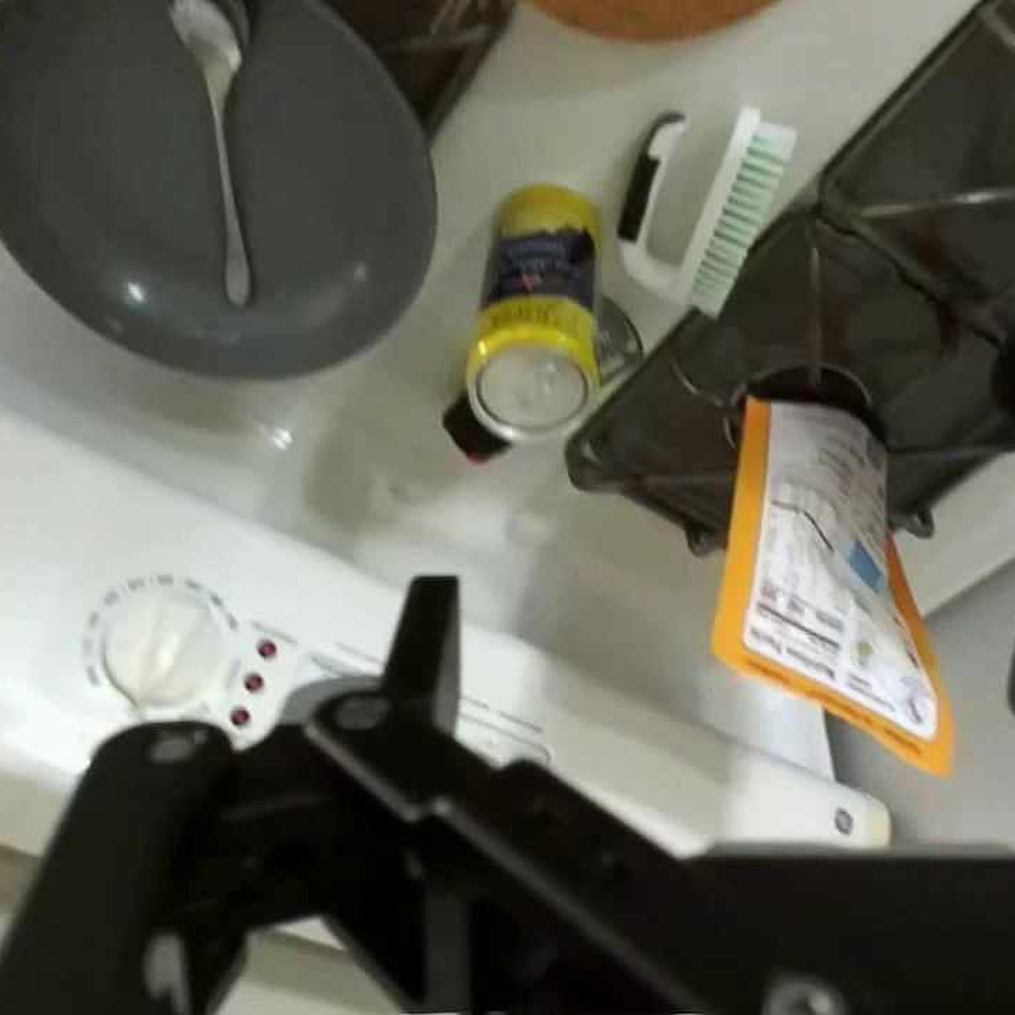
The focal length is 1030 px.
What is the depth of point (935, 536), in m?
0.675
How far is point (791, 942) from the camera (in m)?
0.074
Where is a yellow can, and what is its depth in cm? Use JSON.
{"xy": [530, 368], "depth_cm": 43.3}
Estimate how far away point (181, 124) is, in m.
0.466
